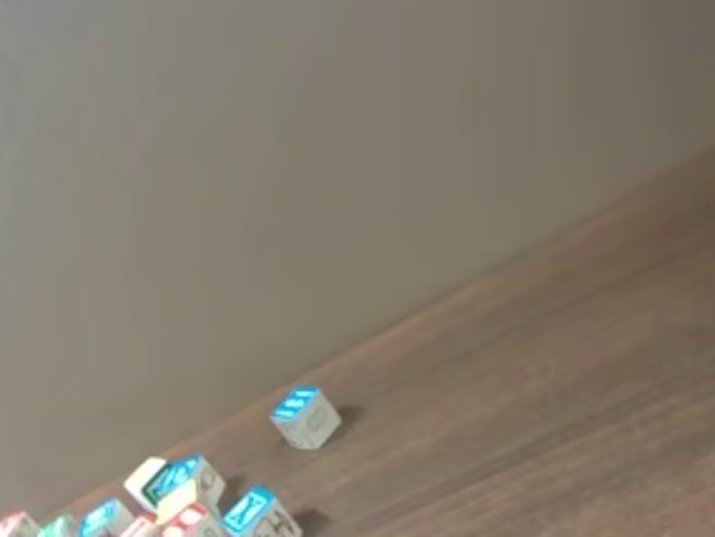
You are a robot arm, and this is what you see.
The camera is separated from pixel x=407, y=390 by 540 millimetres.
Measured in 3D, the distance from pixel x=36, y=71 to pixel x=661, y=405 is 461 millimetres.
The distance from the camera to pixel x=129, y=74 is 576 millimetres.
